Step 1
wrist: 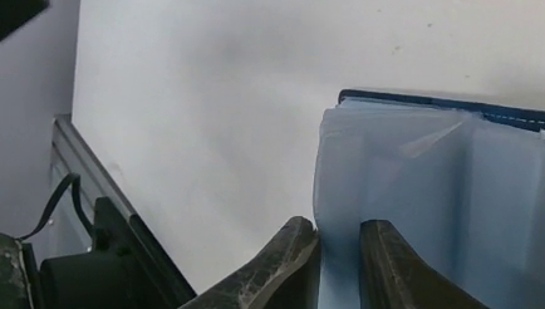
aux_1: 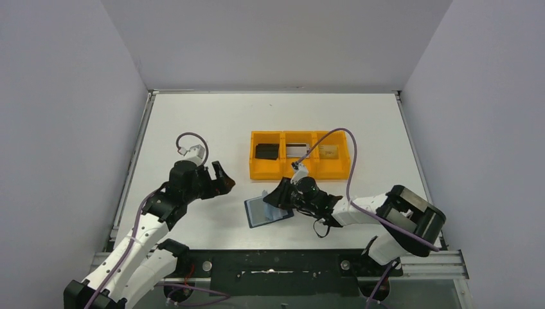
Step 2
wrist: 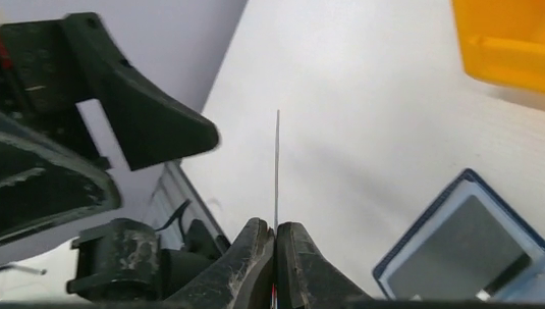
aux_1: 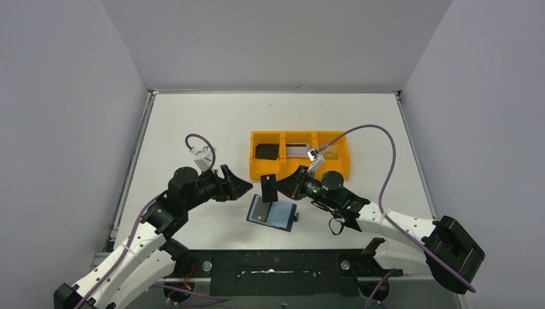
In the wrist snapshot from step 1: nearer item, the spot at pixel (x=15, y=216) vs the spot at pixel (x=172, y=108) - the spot at pixel (x=172, y=108)
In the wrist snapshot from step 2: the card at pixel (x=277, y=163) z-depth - 46.4 cm
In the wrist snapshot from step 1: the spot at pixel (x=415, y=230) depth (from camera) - 15.0 cm
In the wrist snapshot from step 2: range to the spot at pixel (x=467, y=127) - 28.9 cm
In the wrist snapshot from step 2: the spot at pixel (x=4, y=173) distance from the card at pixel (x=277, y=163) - 30.1 cm
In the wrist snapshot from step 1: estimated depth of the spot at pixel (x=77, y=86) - 60.1 cm
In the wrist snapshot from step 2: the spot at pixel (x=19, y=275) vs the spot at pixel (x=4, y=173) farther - the spot at pixel (x=19, y=275)
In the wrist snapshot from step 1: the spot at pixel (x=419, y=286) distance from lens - 9.0 cm
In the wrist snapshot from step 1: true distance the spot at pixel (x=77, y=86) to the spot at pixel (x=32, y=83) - 7.0 cm
